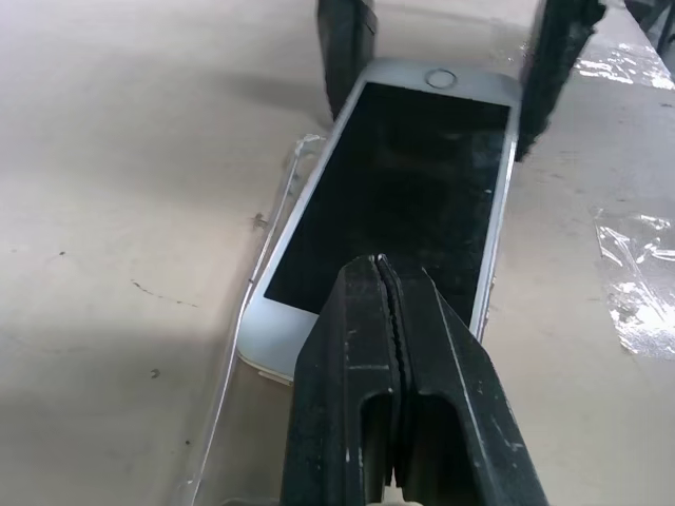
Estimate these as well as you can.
1. Is the point at (x=437, y=347) more than 10 cm from where the picture was taken?
no
2. What's the distance to the point at (x=141, y=350) from the camera position, in cm? Leave out the unit.
9.8
3. If I'm looking through this camera, how far away is the point at (x=347, y=324), in cm? Leave out the unit.
6.8
4. Find the distance between the point at (x=4, y=347) and the camera. I need it in cm. Leave out the unit.
9.5
5. Is the distance from the camera to the point at (x=5, y=454) greater than the distance to the point at (x=627, y=364)?
no
